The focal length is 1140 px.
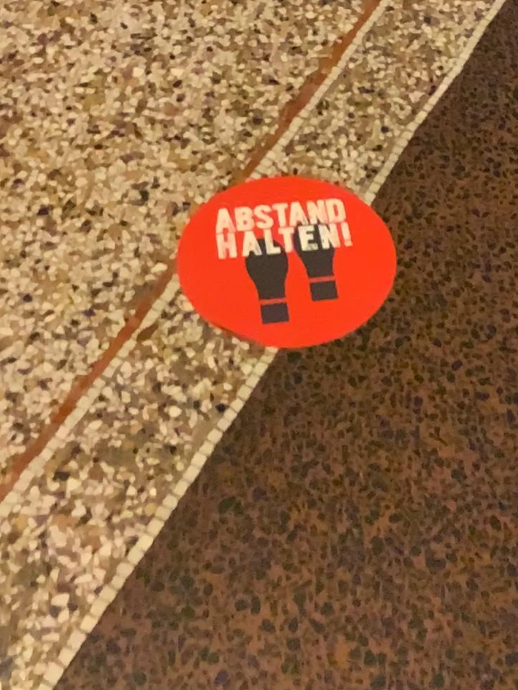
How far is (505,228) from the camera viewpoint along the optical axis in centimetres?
157

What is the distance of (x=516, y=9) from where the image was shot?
1.85 m

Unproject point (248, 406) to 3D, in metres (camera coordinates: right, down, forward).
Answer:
(-0.01, 0.07, 1.43)

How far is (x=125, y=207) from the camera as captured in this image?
1.61 m

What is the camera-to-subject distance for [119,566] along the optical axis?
1.31 m

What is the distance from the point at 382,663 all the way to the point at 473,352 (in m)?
0.41

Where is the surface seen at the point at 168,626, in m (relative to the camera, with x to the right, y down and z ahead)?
(-0.09, 0.30, 1.27)

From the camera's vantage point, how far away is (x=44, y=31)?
6.00 ft

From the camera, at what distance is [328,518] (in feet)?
4.39

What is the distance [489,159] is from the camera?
64.9 inches

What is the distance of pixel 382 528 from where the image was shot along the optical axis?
1.33m

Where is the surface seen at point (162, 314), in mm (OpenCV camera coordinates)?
(-125, -40, 1507)

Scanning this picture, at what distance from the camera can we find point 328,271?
1536 millimetres
